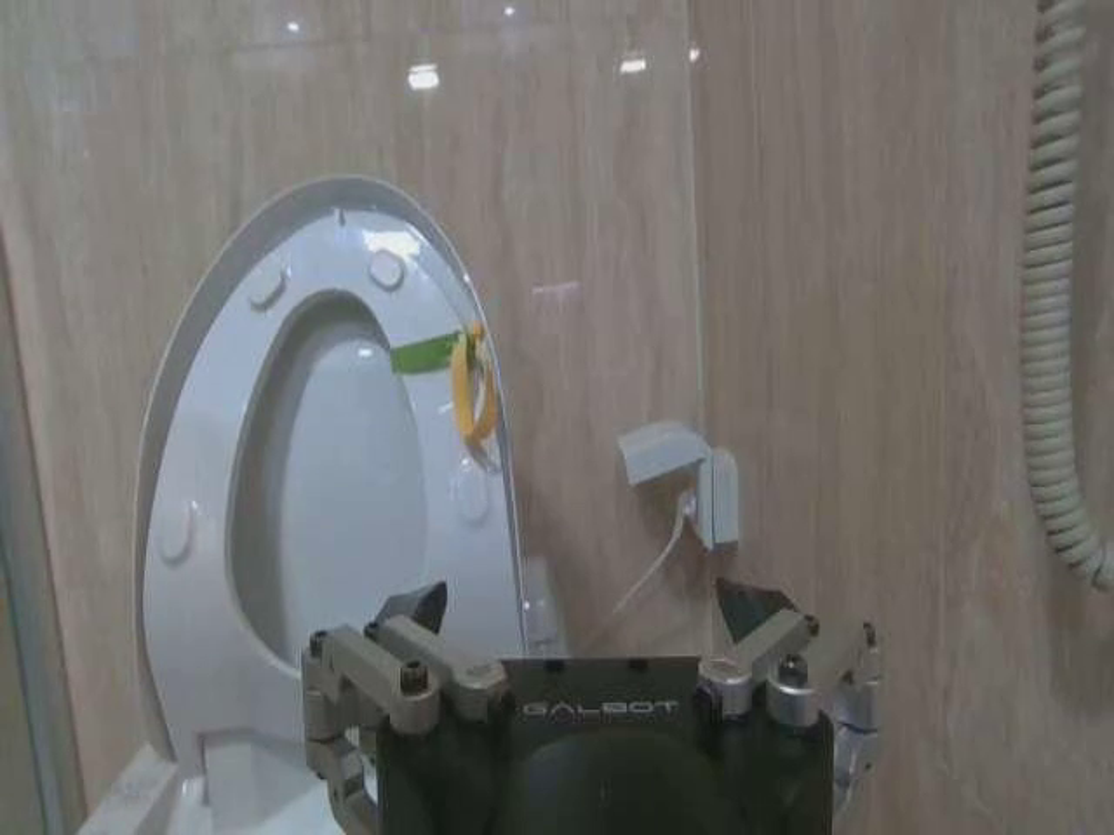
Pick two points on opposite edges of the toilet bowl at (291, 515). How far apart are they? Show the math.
Real size ≈ 38.6 cm
Opposite edges: (138, 492), (517, 549)
Size in pixels = √((517 - 138)² + (549 - 492)²) = 383 px
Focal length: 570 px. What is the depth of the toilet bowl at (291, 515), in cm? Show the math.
Depth = focal length · real size / size in pixels = 570 · 38.6 / 383 = 57.4 cm
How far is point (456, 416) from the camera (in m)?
0.567
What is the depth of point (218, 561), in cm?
55.5
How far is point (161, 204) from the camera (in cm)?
87.1
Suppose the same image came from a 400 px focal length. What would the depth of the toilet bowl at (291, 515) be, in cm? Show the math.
Depth = focal length · real size / size in pixels = 400 · 38.6 / 383 = 40.3 cm
